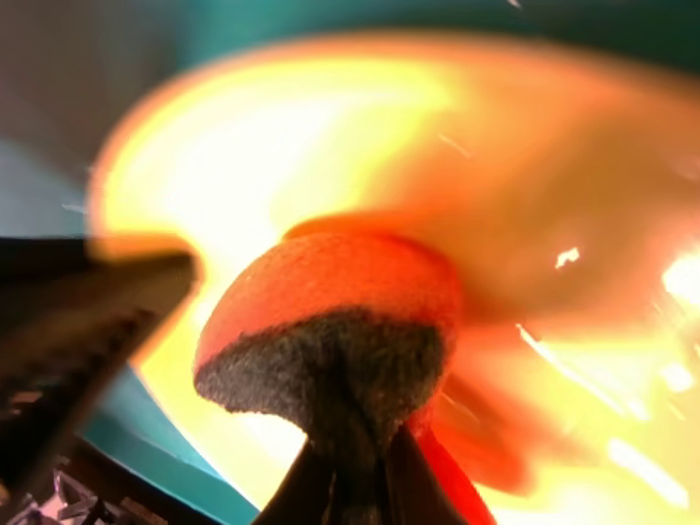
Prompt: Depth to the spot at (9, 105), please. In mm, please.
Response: The depth is 131 mm.

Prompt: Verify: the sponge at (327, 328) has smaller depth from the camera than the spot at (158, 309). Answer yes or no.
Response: Yes

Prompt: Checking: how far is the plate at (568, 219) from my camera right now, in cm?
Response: It's roughly 7.5 cm from the lens.

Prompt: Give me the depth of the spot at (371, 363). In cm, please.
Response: Its depth is about 7.7 cm.

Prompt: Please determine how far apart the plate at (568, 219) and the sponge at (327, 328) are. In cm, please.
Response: About 4.3 cm.

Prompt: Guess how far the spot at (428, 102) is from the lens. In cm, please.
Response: Roughly 7.4 cm.

